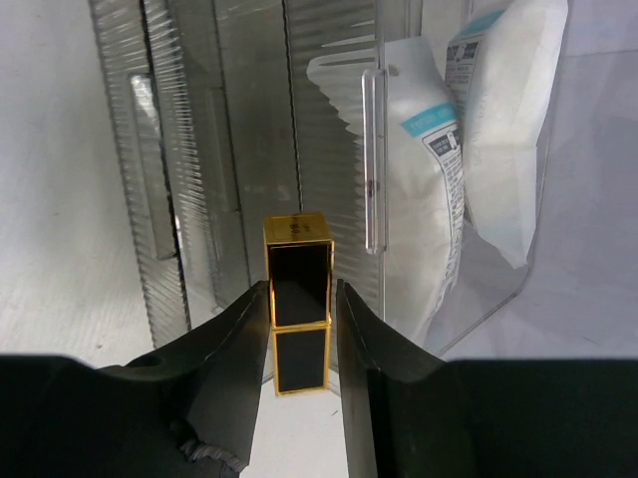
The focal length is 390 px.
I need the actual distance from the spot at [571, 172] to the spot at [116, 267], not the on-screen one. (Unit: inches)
About 20.7 in.

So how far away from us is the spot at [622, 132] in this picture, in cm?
About 46.4 cm.

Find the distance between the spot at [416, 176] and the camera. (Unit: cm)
About 17.6 cm.

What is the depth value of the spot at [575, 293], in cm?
About 46.2 cm.

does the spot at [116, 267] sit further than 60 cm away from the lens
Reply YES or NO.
NO.

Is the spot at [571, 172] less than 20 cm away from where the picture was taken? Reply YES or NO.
NO.

